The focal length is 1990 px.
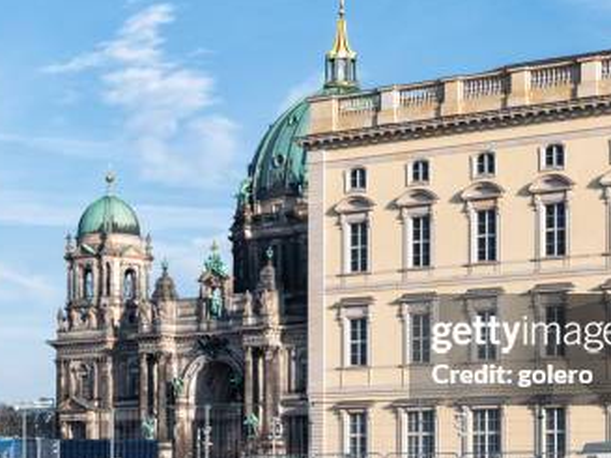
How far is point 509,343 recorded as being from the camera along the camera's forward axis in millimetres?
74823

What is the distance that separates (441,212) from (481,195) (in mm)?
1842

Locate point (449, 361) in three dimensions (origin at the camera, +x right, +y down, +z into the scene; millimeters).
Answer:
(5555, 5122, 77015)

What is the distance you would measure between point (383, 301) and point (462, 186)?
5.88 meters

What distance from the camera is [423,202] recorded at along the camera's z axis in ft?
258

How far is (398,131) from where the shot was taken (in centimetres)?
7949

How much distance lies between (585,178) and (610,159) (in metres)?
1.20

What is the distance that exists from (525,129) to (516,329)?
25.0 ft

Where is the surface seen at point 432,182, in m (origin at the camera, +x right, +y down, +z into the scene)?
(5.00, -1.84, 78.49)

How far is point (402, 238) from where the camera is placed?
79.0 m

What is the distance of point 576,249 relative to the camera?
74061 millimetres

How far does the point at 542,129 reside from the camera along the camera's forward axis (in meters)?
75.2

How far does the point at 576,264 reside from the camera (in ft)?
243

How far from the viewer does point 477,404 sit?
248ft

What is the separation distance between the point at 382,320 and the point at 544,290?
302 inches

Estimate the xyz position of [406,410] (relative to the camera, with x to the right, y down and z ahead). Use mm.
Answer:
(3962, 7117, 78334)

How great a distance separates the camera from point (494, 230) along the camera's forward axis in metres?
76.5

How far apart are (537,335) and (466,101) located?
32.8 feet
